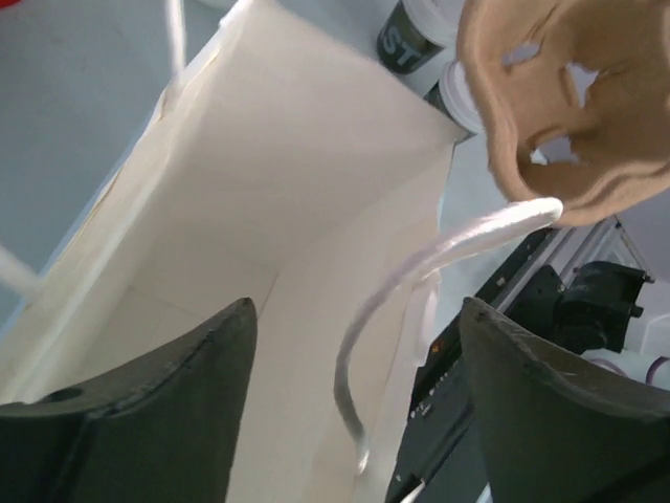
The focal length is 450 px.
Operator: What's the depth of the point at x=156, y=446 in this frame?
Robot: roughly 80 mm
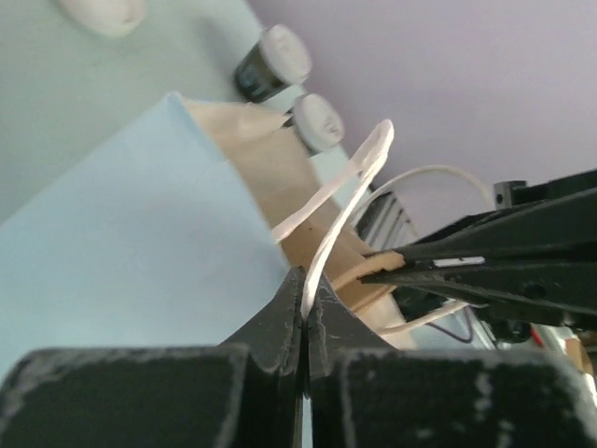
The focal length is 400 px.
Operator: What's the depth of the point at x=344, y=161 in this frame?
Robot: roughly 779 mm
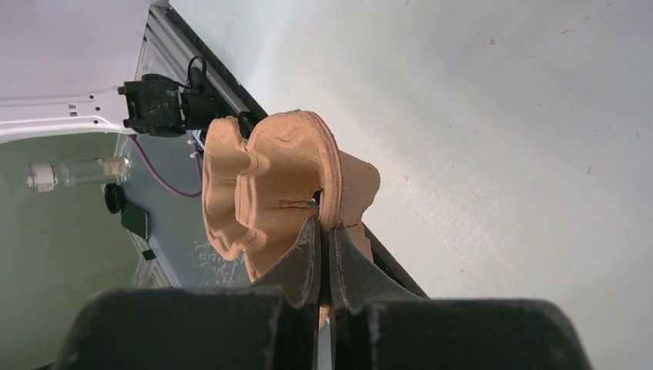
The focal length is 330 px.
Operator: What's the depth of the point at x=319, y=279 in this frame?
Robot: roughly 85 mm
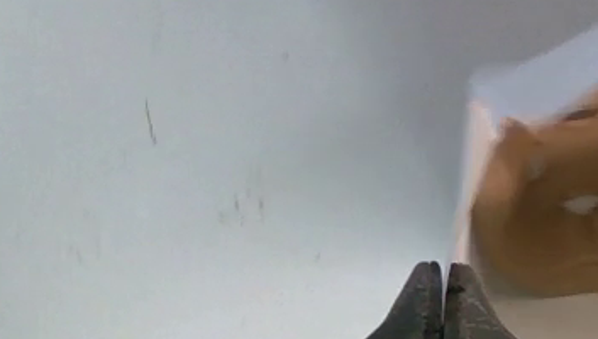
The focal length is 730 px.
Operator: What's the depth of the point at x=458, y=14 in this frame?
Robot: roughly 419 mm
